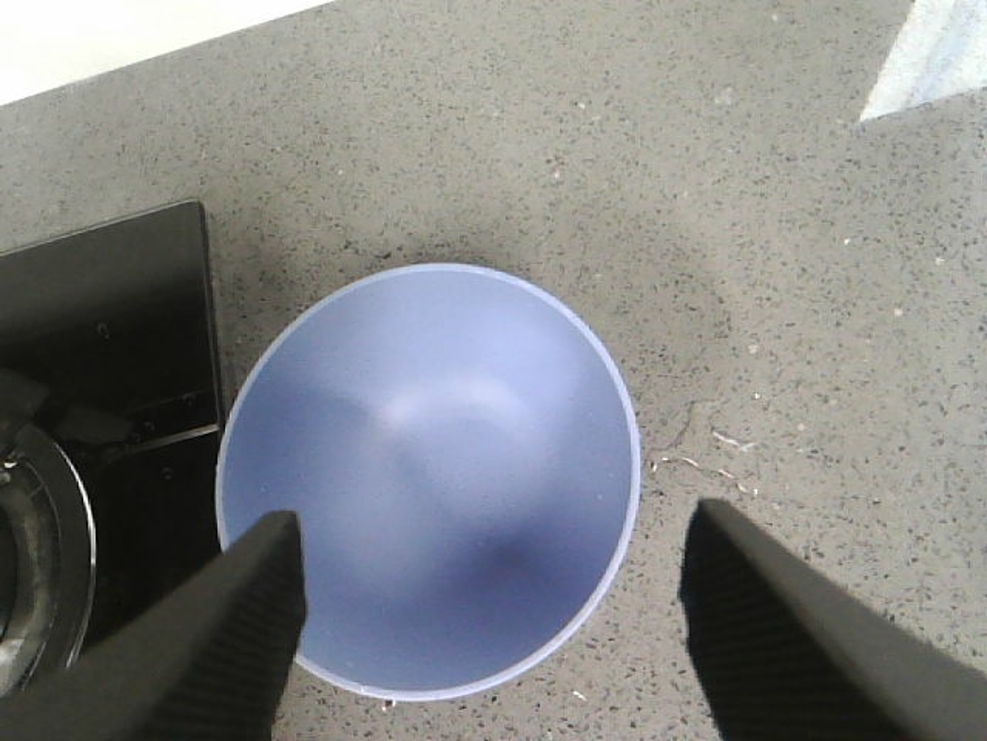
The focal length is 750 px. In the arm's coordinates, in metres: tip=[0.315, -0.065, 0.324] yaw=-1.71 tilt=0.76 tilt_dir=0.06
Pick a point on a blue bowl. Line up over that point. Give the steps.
Blue bowl: pixel (440, 417)
Where the gripper would land: (587, 608)
Error right in the image ≈ -0.064 m
Error up in the image ≈ 0.086 m
Image right, in the arm's axes = (cos(yaw), sin(yaw)) = (cos(-1.71), sin(-1.71)) = (-0.139, -0.990)
Image up, in the arm's axes = (-sin(yaw), cos(yaw)) = (0.990, -0.139)
Move = error right × image right + error up × image up = -0.064 × (-0.139, -0.990) + 0.086 × (0.990, -0.139) = (0.094, 0.051) m
Goal = tip + move = (0.315, -0.065) + (0.094, 0.051) = (0.409, -0.014) m
Length of the move = √(0.094² + 0.051²) = 0.107 m
Lined up to begin with (within 0.02 m)? 0.107 ≥ 0.02, so no
